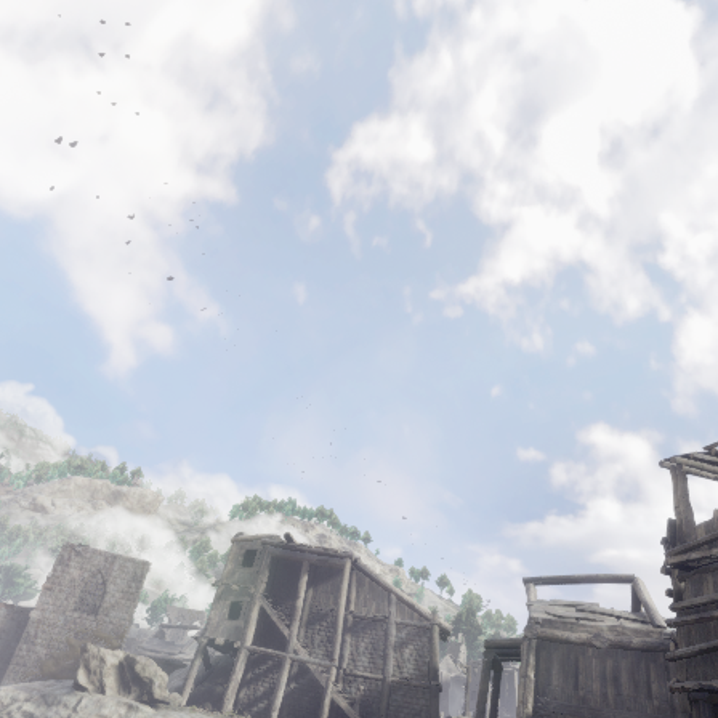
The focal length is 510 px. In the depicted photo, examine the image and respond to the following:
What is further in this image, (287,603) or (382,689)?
(287,603)

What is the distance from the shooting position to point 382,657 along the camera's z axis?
25934 mm

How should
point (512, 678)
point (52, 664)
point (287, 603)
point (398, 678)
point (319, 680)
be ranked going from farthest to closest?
point (512, 678) → point (52, 664) → point (287, 603) → point (398, 678) → point (319, 680)

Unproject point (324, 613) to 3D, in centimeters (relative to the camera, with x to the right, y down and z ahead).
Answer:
(-197, 1451, 2757)

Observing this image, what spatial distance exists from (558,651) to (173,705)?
55.9 feet

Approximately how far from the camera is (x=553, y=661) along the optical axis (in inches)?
743

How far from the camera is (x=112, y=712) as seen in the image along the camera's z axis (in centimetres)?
1897

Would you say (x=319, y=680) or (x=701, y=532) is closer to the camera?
(x=701, y=532)

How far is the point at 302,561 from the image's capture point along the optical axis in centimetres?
2738

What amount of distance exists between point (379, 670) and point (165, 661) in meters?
15.4

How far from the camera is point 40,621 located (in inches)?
1249

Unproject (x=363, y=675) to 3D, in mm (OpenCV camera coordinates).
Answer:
(187, 16786, 25379)

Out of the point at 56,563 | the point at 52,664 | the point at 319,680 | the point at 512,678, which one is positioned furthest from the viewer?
the point at 512,678

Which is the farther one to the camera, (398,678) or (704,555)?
(398,678)

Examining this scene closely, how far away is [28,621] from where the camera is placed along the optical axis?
32478 millimetres

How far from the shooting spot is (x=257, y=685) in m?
25.5

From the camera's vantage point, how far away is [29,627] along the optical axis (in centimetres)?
3135

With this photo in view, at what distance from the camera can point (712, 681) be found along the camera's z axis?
440 inches

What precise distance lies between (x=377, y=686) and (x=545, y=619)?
418 inches

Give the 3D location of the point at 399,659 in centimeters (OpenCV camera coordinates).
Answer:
(215, 1615, 2582)

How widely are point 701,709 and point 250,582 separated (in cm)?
2142

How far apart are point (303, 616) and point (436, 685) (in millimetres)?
7892

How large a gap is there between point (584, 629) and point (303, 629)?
1488 centimetres
